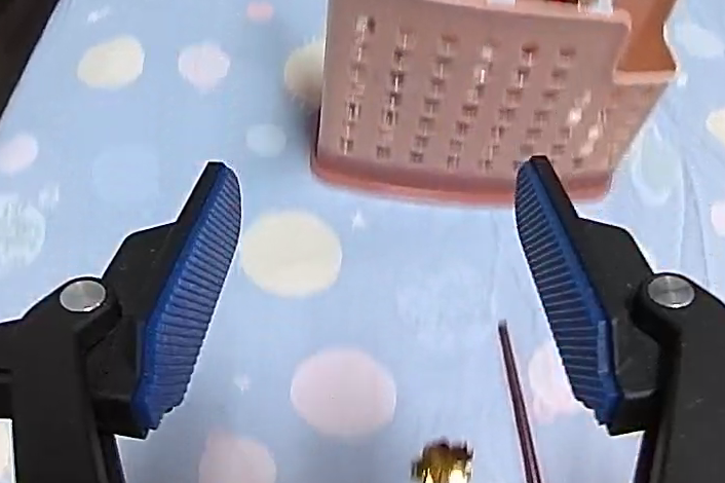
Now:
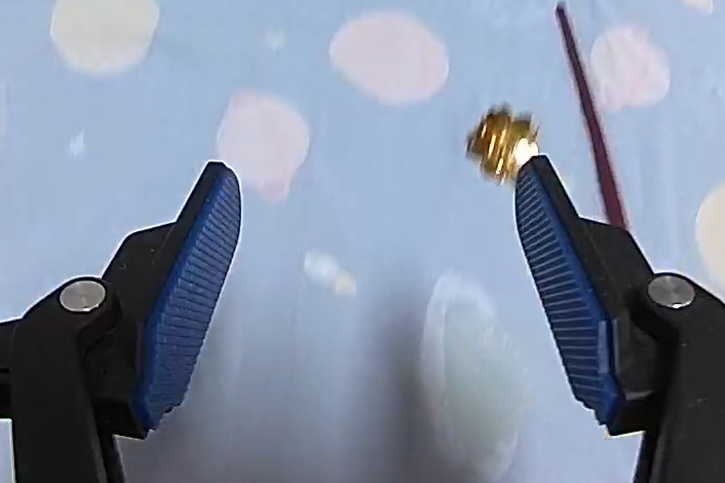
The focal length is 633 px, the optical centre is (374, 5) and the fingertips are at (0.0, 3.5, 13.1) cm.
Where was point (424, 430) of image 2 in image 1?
out of view
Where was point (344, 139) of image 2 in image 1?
[305, 472]
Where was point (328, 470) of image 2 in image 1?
out of view
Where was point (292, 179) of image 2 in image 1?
out of view
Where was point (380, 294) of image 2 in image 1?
out of view
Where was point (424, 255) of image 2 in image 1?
out of view
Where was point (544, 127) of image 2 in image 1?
[481, 448]
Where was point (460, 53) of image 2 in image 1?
[407, 384]
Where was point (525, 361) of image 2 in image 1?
out of view
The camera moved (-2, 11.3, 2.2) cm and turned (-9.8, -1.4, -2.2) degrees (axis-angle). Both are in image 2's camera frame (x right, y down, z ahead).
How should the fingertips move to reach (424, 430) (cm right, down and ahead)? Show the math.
Match in image 1: out of view, so can't triangulate
Depth by eye ≈ 16.6 cm
Right of the camera ≈ 1.6 cm
Down from the camera ≈ 13.3 cm
Offset = (right, down, depth) - fingertips = (1.6, 13.3, 16.6) - (0.0, 3.5, 13.1) = (1.6, 9.8, 3.5) cm
Between the fingers? no
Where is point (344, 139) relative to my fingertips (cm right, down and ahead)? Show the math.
Match in image 1: (305, 472)
Lens distortion: too large to triangulate
Depth by eye ≈ 23.3 cm
Right of the camera = (x - centre x) * depth / focal length = (344 - 374) * 23.3 / 633 = -1.1 cm
Down from the camera = (y - centre y) * depth / focal length = (139 - 5) * 23.3 / 633 = 4.9 cm
Offset = (right, down, depth) - fingertips = (-1.1, 4.9, 23.3) - (0.0, 3.5, 13.1) = (-1.1, 1.4, 10.2) cm
Between the fingers? no
